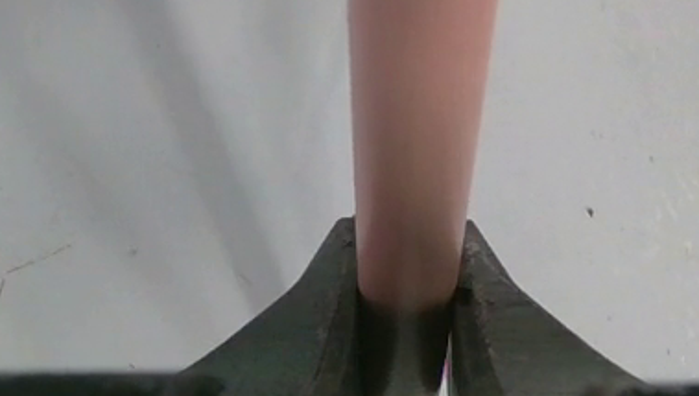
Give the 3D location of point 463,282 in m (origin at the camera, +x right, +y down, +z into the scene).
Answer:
(0.016, 0.012, 0.111)

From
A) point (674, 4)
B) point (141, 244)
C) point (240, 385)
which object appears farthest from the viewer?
point (141, 244)

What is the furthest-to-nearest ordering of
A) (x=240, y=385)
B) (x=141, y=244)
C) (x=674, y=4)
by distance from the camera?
(x=141, y=244) > (x=674, y=4) > (x=240, y=385)

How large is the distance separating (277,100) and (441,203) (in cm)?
19.2

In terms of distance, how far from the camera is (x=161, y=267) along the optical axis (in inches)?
11.08

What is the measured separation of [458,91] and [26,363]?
9.99 inches

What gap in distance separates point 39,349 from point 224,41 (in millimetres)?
124

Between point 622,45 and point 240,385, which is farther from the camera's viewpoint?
point 622,45

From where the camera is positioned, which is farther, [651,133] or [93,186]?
[93,186]

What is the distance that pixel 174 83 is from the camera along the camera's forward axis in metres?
0.279

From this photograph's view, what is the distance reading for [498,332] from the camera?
0.306 feet

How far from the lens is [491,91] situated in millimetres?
266

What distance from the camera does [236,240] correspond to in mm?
278

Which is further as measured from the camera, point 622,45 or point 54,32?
point 54,32

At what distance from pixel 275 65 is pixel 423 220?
194 mm

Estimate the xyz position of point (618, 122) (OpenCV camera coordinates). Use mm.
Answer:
(92, -26, 261)

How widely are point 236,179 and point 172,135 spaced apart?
2.7cm

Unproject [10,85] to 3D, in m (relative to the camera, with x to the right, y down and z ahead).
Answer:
(-0.118, -0.040, 0.285)

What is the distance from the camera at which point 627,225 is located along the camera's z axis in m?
0.262

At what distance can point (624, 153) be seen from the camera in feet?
0.858

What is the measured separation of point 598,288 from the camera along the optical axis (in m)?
0.264

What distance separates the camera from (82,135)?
0.283 metres

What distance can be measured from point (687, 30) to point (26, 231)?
23.7cm
